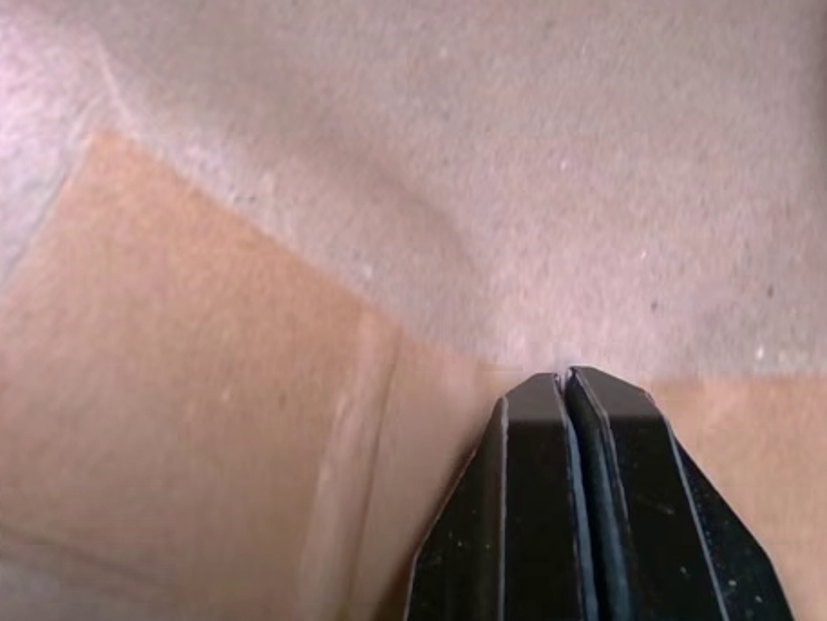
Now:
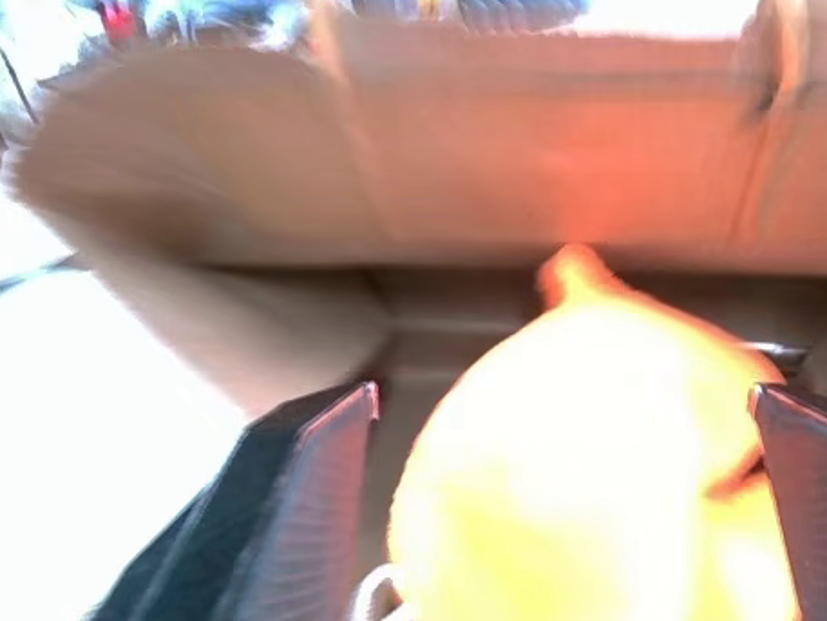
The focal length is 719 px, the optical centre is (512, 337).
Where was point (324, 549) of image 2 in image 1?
on the gripper
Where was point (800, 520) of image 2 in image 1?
on the gripper
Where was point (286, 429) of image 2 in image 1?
on the gripper
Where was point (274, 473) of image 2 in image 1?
on the gripper
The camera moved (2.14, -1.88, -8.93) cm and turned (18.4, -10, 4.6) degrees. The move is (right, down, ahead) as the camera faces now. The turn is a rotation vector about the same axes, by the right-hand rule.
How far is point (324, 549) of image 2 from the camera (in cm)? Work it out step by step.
Same point in image 1: it moves with the camera, so can't triangulate
Depth by eye ≈ 7.7 cm
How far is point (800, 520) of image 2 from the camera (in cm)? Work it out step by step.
Same point in image 1: it moves with the camera, so can't triangulate
Depth by eye ≈ 8.9 cm
